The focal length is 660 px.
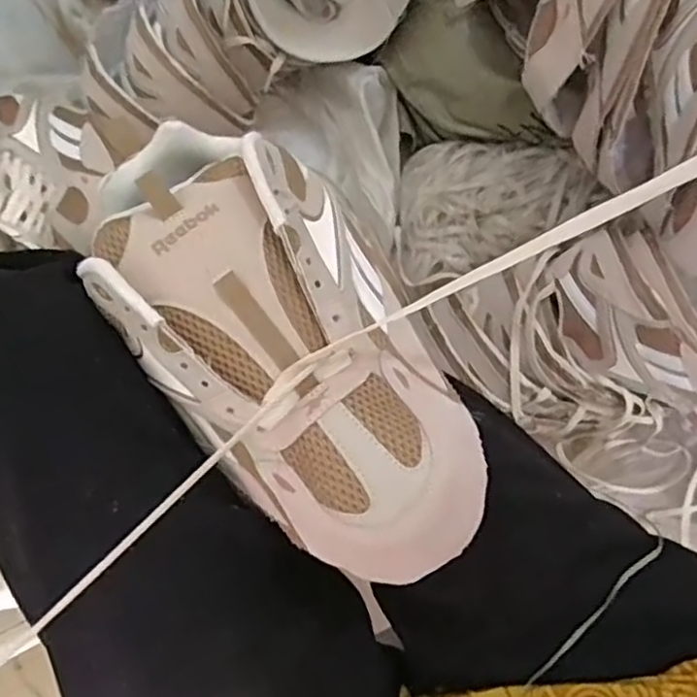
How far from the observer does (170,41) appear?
25.30 inches

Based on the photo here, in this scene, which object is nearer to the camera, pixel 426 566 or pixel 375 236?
pixel 426 566

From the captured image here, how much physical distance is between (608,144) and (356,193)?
0.937 ft

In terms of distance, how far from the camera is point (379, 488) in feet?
0.896

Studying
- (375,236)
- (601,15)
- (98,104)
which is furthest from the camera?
(375,236)

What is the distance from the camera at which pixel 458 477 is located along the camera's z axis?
0.287 metres

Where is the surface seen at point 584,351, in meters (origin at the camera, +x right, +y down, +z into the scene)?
(0.205, 0.003, 0.574)

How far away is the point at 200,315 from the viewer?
0.295m

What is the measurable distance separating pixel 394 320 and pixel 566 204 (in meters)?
0.416

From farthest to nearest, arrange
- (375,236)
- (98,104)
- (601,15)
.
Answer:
(375,236) > (98,104) > (601,15)

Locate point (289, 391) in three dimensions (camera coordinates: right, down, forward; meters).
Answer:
(-0.026, 0.019, 0.292)

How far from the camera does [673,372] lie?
1.785 ft

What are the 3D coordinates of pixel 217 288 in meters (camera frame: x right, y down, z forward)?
(-0.058, -0.027, 0.295)

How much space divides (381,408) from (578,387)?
339 millimetres

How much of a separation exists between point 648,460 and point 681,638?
0.348 meters

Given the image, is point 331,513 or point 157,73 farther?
point 157,73

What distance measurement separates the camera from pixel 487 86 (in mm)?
663

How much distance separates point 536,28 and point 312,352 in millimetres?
397

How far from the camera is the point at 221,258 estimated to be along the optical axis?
296 mm

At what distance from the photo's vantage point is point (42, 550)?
283 millimetres

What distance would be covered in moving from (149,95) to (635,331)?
50.8 cm

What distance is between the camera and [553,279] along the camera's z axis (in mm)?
578

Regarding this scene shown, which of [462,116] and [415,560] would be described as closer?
[415,560]
